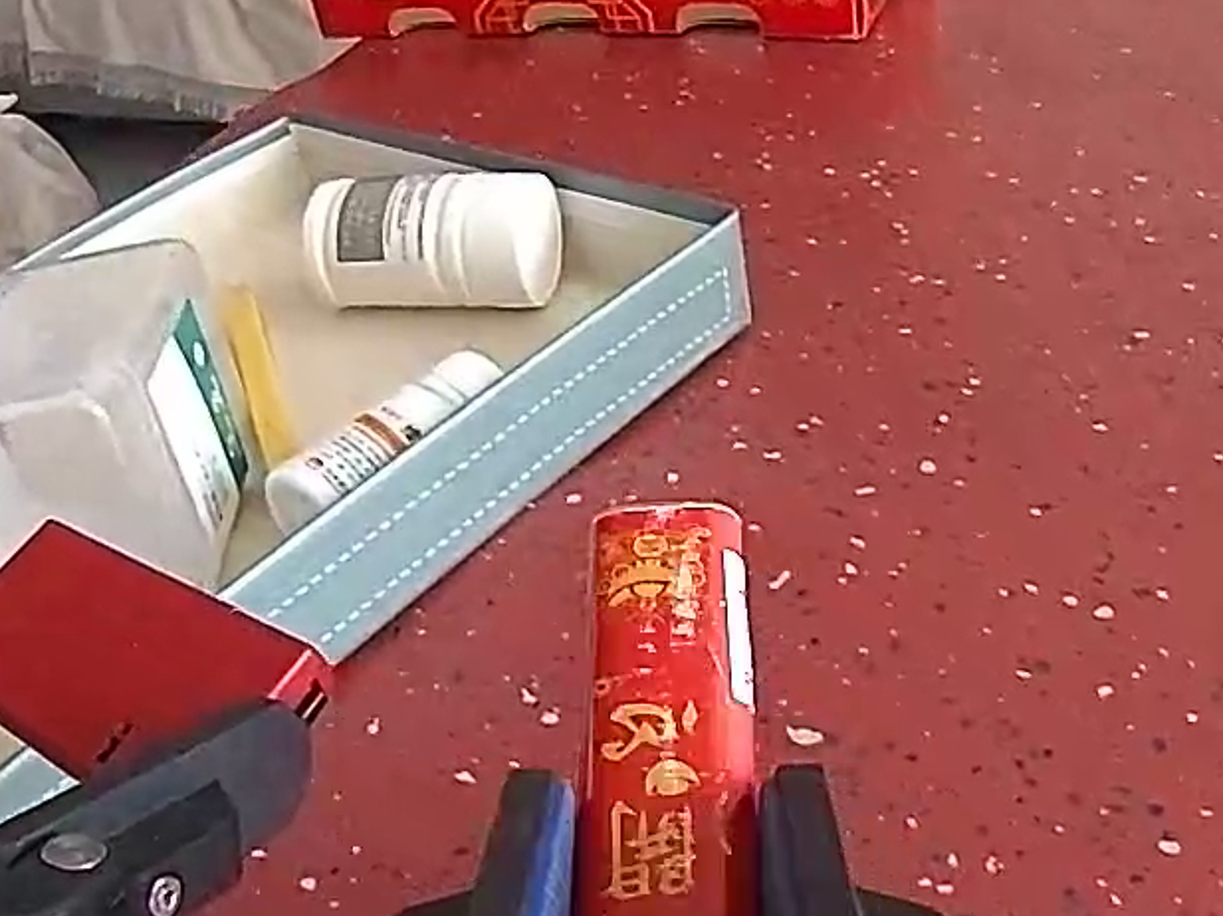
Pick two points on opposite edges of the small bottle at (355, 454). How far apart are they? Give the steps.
Physical size ≈ 6.1 cm
Edge pixels: (270, 511), (493, 362)
Size in pixels = √((493 - 270)² + (511 - 362)²) = 268 px
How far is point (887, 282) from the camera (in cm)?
35.5
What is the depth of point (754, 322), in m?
0.344
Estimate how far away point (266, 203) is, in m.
0.429
